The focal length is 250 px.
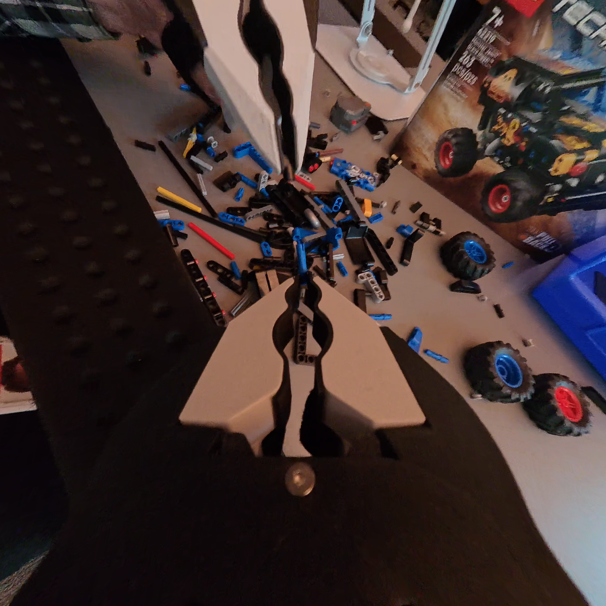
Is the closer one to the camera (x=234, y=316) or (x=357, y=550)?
(x=357, y=550)

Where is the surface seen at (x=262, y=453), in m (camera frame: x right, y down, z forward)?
(-0.025, 0.091, 0.154)

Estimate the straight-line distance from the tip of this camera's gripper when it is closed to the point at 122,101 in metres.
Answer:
0.269

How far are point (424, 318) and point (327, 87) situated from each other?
14.07 inches

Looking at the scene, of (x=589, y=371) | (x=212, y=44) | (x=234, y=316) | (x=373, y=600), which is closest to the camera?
(x=373, y=600)

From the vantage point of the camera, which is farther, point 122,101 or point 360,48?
point 360,48

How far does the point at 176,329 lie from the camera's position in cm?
16.3

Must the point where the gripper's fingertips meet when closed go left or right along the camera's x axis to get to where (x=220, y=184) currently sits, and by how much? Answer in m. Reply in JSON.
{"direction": "left", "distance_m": 0.079}

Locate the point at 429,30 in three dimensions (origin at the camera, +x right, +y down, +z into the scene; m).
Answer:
(0.818, -1.761, 1.645)

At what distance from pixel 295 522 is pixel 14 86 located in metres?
0.332

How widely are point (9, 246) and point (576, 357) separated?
0.532 m

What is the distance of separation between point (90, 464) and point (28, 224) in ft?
0.495

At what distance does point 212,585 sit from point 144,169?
279 mm

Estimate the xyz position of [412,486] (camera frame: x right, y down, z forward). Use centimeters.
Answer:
(2.1, 3.5, 4.9)

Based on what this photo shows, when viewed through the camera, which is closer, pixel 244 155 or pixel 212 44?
pixel 212 44

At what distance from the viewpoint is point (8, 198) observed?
16.4 cm

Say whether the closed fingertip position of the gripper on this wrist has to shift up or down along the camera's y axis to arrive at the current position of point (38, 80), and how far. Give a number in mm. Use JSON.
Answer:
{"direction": "up", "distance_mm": 161}

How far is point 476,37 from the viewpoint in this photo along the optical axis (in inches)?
9.30

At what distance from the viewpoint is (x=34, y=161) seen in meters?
0.177

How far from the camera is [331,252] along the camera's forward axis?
238 mm

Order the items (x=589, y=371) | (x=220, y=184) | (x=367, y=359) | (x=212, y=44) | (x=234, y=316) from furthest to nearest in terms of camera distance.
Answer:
(x=589, y=371) → (x=220, y=184) → (x=234, y=316) → (x=212, y=44) → (x=367, y=359)

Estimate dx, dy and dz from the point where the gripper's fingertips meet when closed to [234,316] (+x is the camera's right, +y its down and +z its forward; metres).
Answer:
(-0.053, 0.025, 0.044)

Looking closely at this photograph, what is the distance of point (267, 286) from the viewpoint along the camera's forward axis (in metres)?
0.198

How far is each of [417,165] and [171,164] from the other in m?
0.299

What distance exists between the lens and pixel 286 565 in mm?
39

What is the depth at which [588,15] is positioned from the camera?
0.656 feet

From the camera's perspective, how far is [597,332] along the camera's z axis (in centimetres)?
27.2
